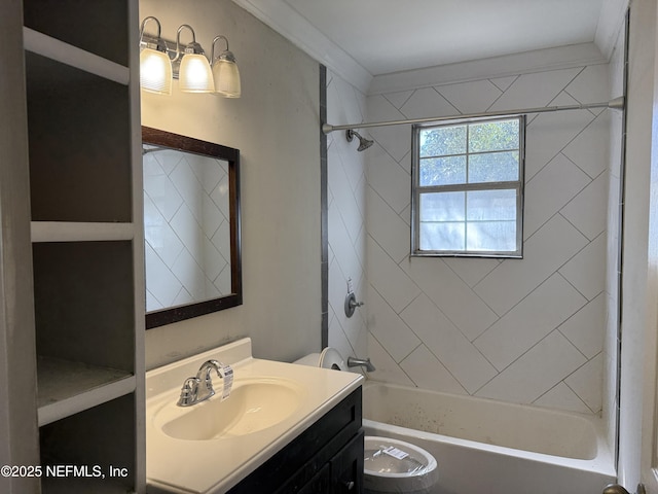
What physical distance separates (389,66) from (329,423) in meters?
2.21

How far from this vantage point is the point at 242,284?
188 centimetres

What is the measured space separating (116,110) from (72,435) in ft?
2.16

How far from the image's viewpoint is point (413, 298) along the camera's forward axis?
301 centimetres

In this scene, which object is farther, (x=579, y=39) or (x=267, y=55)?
(x=579, y=39)

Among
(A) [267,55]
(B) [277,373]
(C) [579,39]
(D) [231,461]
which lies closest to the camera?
(D) [231,461]

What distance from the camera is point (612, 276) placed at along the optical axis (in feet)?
7.52

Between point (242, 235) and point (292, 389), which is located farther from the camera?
point (242, 235)

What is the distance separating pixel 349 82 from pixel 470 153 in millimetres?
884

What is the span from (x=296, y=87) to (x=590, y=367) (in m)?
2.26

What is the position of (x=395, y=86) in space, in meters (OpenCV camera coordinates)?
(0.43, -1.05, 2.97)

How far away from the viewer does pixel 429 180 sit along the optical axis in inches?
117

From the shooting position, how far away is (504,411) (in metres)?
2.76

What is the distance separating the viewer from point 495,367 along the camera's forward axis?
2820 mm

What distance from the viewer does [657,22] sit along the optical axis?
0.80m

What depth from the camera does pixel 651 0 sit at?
143 cm

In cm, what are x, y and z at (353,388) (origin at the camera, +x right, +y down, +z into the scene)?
(8, 49, 156)

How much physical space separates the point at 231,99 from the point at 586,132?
1967 mm

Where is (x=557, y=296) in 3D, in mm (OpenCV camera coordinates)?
(1342, 293, 2654)

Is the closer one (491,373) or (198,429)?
(198,429)

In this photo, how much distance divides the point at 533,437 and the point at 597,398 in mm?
429

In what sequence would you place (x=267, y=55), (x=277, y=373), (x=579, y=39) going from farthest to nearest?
(x=579, y=39)
(x=267, y=55)
(x=277, y=373)

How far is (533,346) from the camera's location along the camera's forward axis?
2.73 meters
